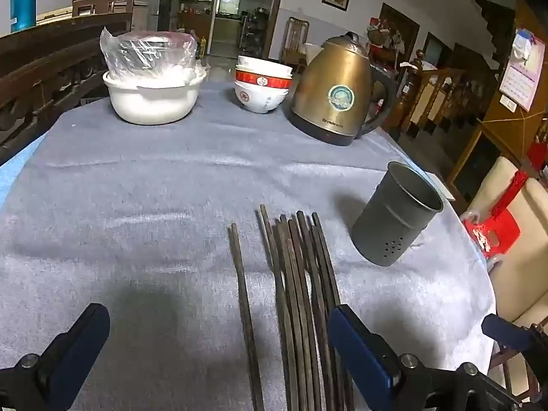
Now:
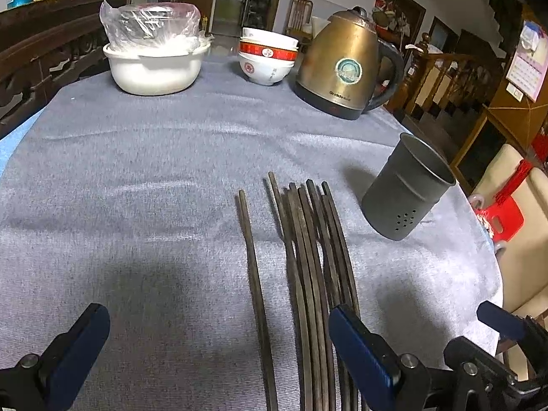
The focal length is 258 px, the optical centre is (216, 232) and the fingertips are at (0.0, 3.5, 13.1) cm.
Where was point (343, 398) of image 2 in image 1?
out of view
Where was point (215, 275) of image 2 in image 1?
[208, 305]
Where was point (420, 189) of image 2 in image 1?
[406, 218]
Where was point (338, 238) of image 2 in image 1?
[326, 268]
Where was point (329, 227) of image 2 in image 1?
[318, 257]
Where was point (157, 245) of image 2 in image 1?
[154, 276]
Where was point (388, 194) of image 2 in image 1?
[376, 222]
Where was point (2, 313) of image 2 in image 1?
[7, 334]
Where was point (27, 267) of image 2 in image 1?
[31, 293]
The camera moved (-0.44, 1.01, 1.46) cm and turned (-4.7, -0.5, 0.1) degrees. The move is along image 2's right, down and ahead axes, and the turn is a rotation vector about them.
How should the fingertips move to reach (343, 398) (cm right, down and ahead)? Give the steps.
Match in image 1: out of view, so can't triangulate
Depth by eye ≈ 15.3 cm
Right of the camera ≈ 9.9 cm
Down from the camera ≈ 13.0 cm
Offset = (right, down, depth) − fingertips = (9.9, 13.0, 15.3) − (0.0, 3.5, 13.1) = (9.9, 9.5, 2.2) cm
Between the fingers? no
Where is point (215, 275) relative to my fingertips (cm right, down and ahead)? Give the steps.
Match in image 1: (208, 305)
Lens distortion: small
With the camera's turn undone = (208, 305) rotated by (4.7, 0.5, -0.1) degrees = (210, 283)
Shift in y = 283 − 275 = 8 px, too small to triangulate
Depth by eye ≈ 20.8 cm
Right of the camera = (x − centre x) × depth / focal length = (215 − 216) × 20.8 / 258 = -0.1 cm
Down from the camera = (y − centre y) × depth / focal length = (275 − 232) × 20.8 / 258 = 3.5 cm
Offset = (right, down, depth) − fingertips = (-0.1, 3.5, 20.8) − (0.0, 3.5, 13.1) = (-0.1, 0.0, 7.7) cm
Between the fingers? no
